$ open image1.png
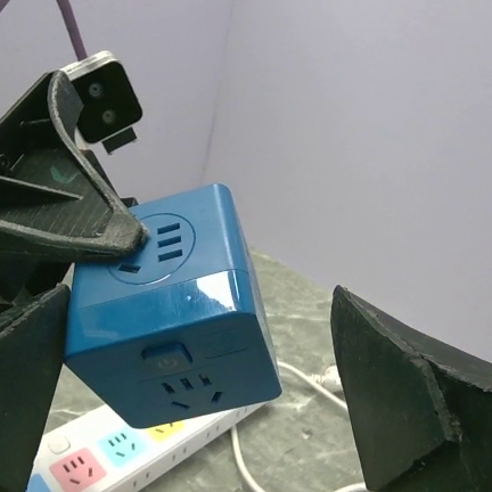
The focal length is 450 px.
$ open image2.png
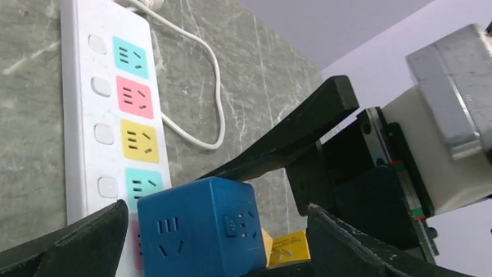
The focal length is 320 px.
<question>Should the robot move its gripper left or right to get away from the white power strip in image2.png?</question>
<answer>Right</answer>
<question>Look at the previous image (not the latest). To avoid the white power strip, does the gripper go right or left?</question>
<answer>Right</answer>
